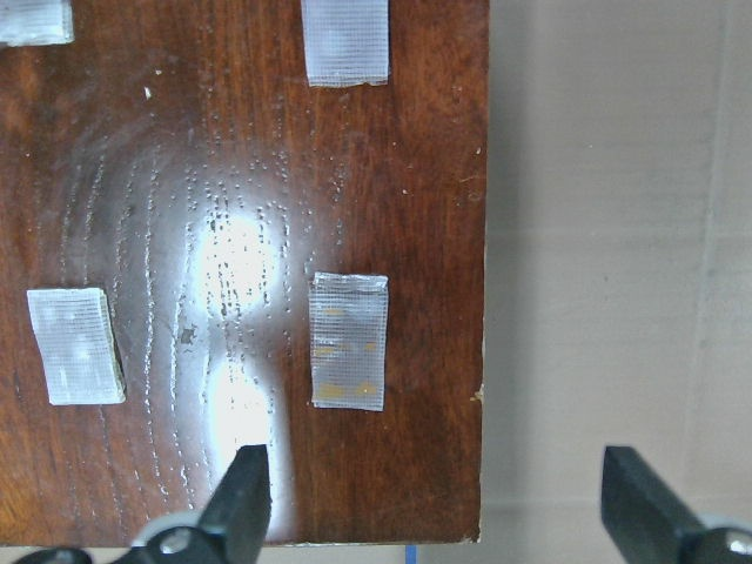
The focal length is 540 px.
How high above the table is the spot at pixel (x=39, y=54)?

0.0 inches

